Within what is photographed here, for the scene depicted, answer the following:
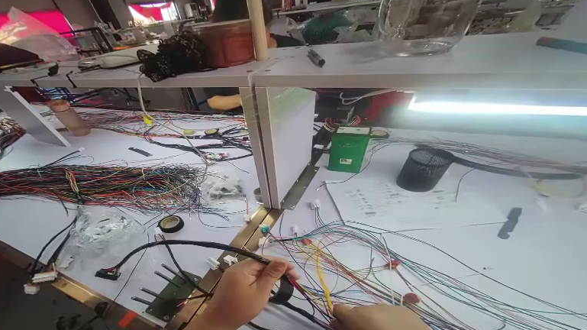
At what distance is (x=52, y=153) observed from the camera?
88.6cm

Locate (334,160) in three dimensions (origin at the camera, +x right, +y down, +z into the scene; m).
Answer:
(0.102, -0.012, 0.667)

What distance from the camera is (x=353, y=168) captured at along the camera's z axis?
66.9 cm

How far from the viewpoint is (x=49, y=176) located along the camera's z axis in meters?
0.669

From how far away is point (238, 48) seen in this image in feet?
1.285

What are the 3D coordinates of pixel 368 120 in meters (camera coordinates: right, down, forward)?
(0.251, -0.196, 0.937)

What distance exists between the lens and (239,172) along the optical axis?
677 millimetres

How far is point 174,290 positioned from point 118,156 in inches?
28.42

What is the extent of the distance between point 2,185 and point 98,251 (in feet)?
2.072

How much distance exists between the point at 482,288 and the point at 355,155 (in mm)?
407

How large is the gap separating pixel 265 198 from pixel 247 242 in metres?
0.133

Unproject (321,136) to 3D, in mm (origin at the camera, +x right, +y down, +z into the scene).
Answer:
(92, -125, 897)

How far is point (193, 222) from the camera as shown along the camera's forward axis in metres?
0.501

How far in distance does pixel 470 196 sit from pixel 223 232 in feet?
1.804

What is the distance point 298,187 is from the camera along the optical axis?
0.647 metres

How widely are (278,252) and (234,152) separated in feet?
1.599

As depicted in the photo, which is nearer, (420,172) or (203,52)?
(203,52)

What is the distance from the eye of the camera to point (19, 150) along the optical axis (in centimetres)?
90.1

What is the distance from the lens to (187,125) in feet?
3.314
